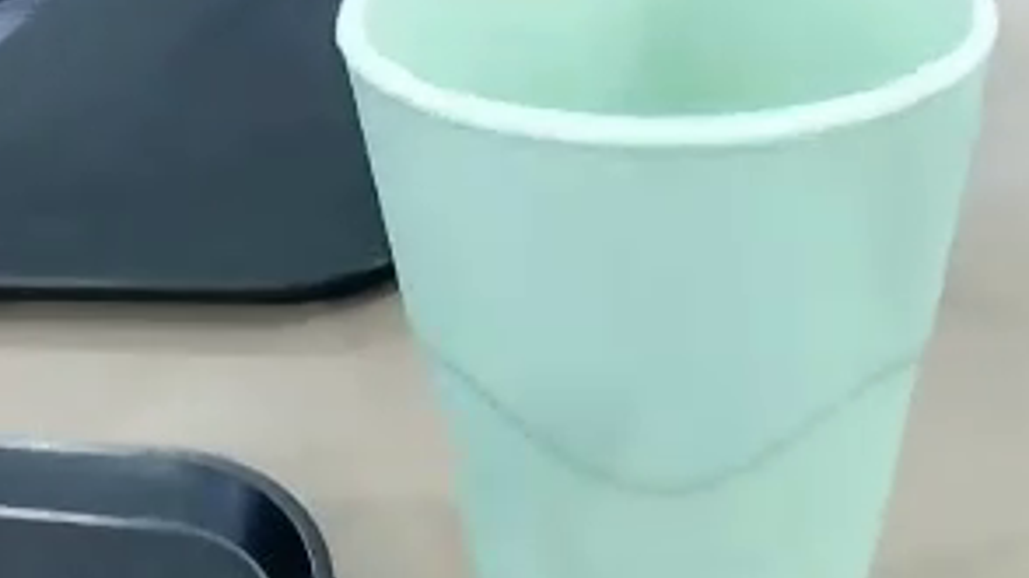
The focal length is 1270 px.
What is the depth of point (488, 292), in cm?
15.3
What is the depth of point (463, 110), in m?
0.136
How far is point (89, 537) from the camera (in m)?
0.305
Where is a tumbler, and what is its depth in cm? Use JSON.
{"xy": [670, 359], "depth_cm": 15.1}
